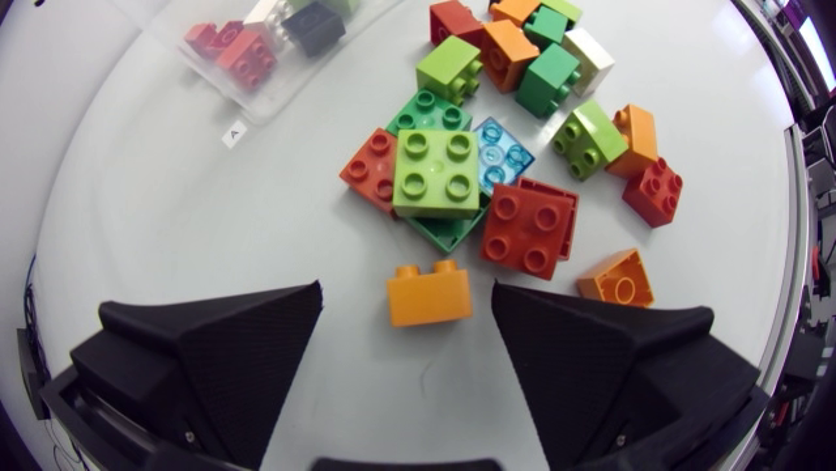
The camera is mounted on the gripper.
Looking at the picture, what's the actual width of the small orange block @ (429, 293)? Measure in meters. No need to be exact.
Best guess: 0.02 meters.

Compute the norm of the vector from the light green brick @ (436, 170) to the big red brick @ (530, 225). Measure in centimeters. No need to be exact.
The distance is about 4 centimeters.

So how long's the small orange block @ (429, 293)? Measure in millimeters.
I make the small orange block @ (429, 293) about 32 millimeters.

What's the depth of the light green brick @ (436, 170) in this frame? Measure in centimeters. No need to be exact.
The camera is 11 centimeters from the light green brick @ (436, 170).

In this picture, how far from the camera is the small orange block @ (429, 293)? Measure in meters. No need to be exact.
The depth is 0.11 meters.

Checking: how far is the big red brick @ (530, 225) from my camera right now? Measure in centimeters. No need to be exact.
10 centimeters or so.

